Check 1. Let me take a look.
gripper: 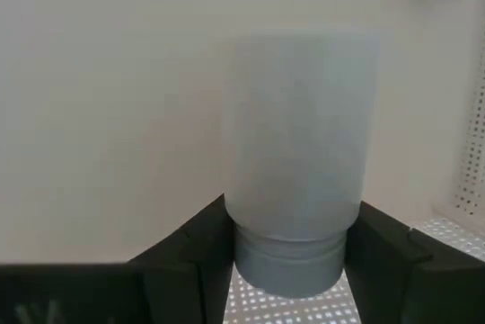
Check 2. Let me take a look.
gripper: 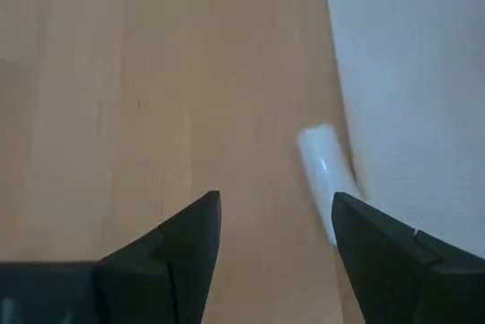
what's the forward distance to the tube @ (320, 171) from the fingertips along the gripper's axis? About 8 centimeters.
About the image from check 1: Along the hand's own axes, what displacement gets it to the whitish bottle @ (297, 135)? Head 0 centimeters to the right, 4 centimeters up and 3 centimeters back.
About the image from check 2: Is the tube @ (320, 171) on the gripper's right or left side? It's right for the tube @ (320, 171).
